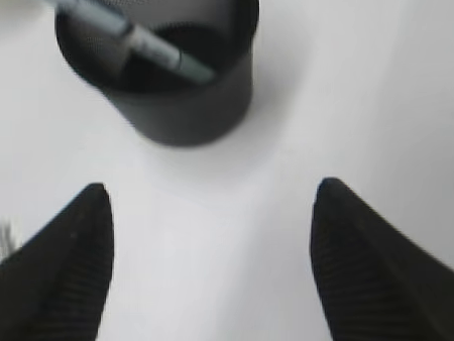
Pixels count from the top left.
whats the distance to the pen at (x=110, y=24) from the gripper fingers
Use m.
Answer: Around 0.129 m, I'd say.
